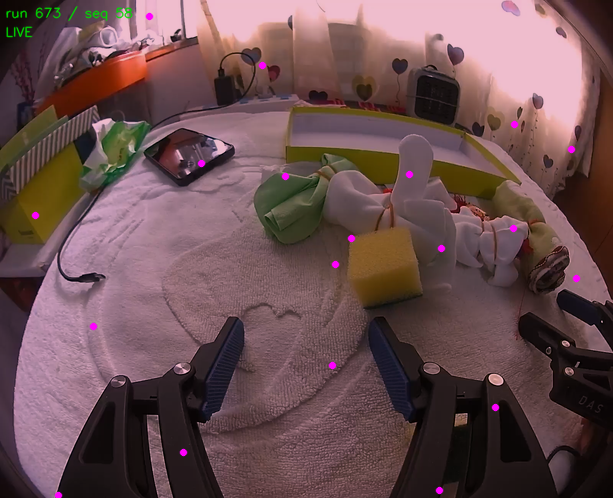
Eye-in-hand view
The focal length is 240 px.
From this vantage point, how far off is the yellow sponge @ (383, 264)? Approximately 4.3 inches.
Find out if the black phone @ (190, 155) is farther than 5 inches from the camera Yep
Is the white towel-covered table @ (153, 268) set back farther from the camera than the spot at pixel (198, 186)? Nope
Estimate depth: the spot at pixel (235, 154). 9.7 inches or so.
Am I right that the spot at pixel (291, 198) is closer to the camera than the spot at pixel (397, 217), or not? Nope
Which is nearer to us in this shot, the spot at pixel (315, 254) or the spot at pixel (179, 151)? The spot at pixel (315, 254) is in front.
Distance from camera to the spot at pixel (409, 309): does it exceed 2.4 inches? Yep
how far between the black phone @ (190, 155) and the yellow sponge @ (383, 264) They're about 9.6 inches apart.
